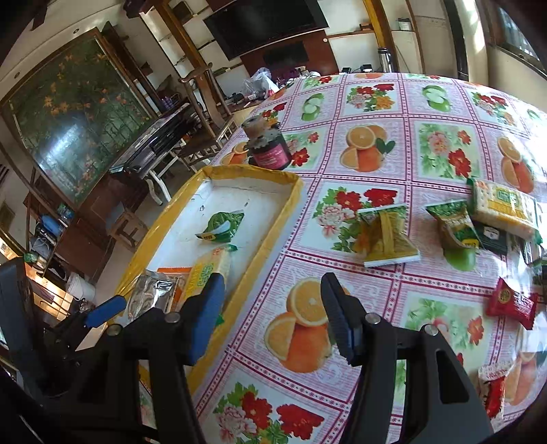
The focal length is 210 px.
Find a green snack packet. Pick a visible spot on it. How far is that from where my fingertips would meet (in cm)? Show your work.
Where the fingertips would meet: at (273, 283), depth ≈ 12.9 cm
Green snack packet: at (223, 225), depth ≈ 25.1 cm
Ahead = object depth − fingertip depth = 25.1 − 12.9 = 12.2 cm
Right of the fingertips ≈ -5.9 cm
Down from the fingertips ≈ -3.6 cm
Total distance = √(ahead² + right² + down²) = √(12.2² + (-5.9)² + (-3.6)²) = 14.0 cm
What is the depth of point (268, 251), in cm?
20.4
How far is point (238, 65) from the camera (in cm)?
200.9
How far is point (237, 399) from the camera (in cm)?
14.4
